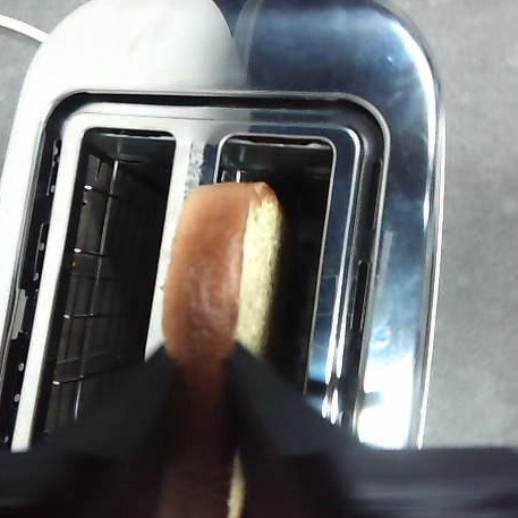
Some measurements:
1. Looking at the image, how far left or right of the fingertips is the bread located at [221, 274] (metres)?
right by 0.003
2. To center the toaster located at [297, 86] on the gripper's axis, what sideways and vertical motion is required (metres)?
right by 0.030, up by 0.061
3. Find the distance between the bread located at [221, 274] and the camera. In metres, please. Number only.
0.106
